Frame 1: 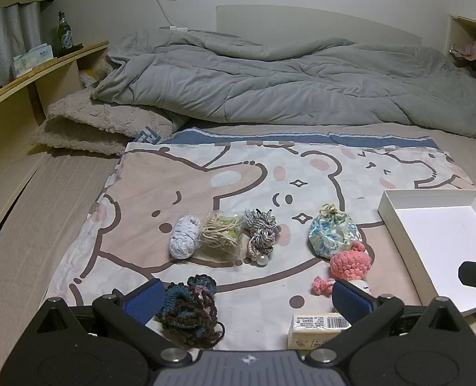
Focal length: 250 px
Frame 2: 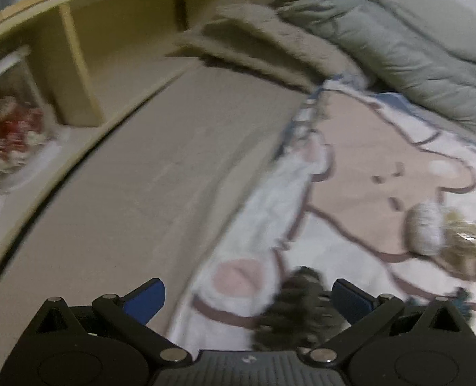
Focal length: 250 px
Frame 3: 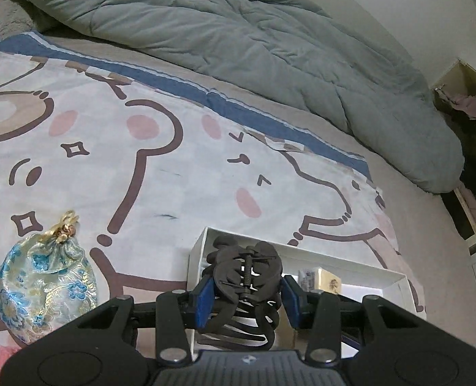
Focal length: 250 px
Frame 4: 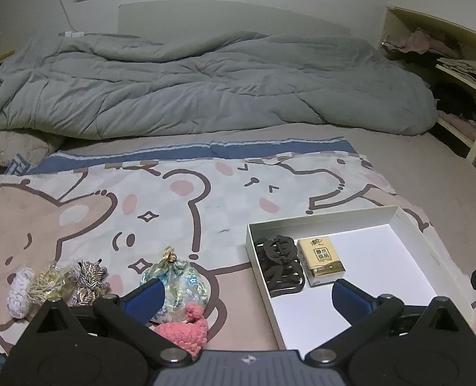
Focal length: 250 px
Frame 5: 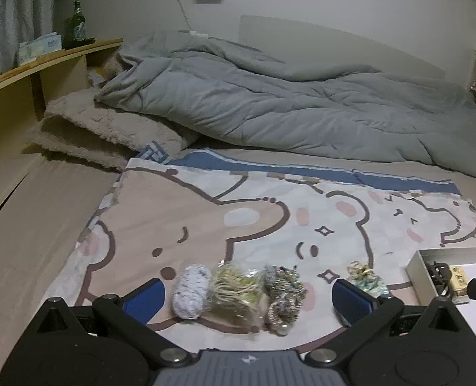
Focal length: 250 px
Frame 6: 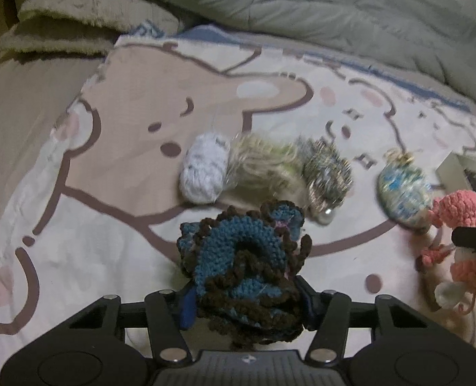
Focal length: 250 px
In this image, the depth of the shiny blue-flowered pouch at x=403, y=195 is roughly 25 cm.
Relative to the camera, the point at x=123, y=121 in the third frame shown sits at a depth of 30 cm.
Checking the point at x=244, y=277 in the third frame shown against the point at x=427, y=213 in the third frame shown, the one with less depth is the point at x=244, y=277 in the third frame shown.
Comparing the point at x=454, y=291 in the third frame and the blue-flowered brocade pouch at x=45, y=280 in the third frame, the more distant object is the point at x=454, y=291 in the third frame.
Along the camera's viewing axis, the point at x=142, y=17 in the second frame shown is 69 cm out.
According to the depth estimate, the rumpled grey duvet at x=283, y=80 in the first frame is 84 cm from the camera.
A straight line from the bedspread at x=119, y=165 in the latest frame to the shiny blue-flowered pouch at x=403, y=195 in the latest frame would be 33 cm long.
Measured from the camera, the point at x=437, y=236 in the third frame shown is 63 cm away.
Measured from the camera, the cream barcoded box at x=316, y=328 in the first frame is 24 cm away.
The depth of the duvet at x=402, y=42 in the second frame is 49 cm.
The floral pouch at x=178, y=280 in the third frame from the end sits 31 cm from the camera.
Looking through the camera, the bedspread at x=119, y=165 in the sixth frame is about 27 cm away.
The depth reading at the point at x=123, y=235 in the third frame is 22 cm.
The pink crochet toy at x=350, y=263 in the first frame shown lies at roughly 32 cm from the camera.
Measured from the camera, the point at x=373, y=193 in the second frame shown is 33 cm away.
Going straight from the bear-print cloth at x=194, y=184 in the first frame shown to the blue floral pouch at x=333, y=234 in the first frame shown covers 31 cm.
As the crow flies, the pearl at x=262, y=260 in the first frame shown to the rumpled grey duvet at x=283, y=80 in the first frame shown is 70 cm.
